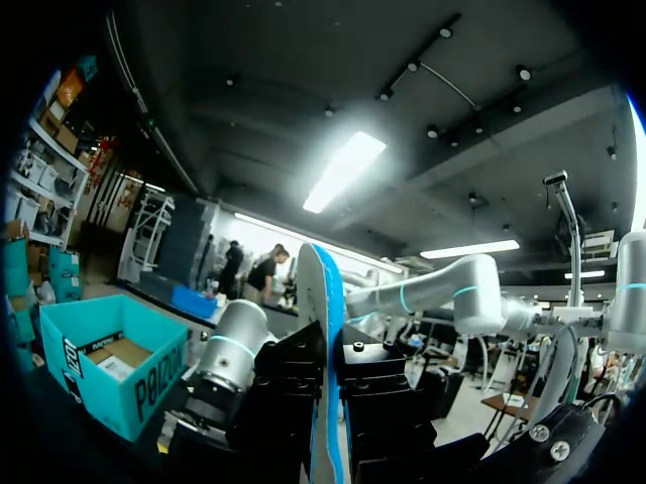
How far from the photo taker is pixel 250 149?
9.314 ft

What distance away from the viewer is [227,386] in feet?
0.895

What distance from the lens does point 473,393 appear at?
6.637ft

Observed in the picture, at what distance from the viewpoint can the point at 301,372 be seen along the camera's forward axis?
0.248 feet

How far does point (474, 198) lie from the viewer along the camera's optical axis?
244.7 centimetres

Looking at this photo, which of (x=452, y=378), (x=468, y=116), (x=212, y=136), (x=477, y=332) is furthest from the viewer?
(x=212, y=136)

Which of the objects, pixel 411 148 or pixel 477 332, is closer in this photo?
pixel 477 332

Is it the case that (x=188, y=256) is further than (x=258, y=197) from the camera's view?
No

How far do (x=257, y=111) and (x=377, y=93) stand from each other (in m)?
1.402

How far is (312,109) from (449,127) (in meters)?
1.432

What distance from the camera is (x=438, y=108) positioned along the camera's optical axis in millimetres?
1458

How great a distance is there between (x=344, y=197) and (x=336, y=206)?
1.215 ft

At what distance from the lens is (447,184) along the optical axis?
8.069 ft

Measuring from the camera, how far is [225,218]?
175.74 inches

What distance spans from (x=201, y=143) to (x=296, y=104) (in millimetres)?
2096

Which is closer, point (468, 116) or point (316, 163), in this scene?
point (468, 116)

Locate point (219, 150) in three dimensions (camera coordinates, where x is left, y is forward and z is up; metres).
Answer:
(1.858, 3.001, 1.657)

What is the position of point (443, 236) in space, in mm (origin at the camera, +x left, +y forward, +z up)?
(-2259, 3786, 235)

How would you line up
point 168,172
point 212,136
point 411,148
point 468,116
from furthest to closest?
point 168,172 > point 212,136 > point 411,148 > point 468,116

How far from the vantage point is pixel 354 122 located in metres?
1.980

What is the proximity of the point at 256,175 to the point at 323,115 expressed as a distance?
2.034m

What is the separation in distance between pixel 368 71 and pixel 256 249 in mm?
4072

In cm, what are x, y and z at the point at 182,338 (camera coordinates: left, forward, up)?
(42.7, 47.1, -26.2)
